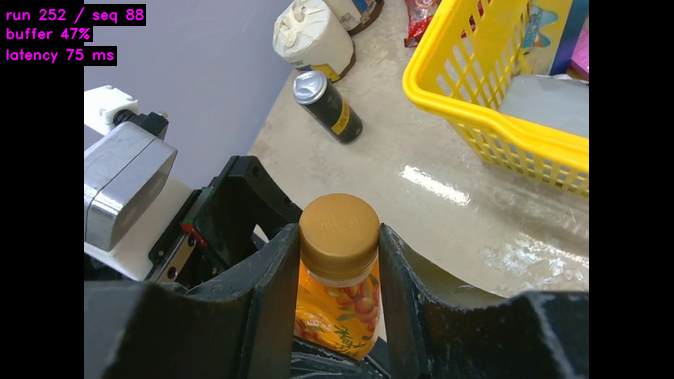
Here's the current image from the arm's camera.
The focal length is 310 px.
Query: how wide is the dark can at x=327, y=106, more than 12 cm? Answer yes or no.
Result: no
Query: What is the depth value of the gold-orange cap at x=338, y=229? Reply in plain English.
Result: The depth at the gold-orange cap at x=338, y=229 is 14 cm.
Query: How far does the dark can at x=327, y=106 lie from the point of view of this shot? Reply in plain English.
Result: The estimated depth of the dark can at x=327, y=106 from the camera is 45 cm.
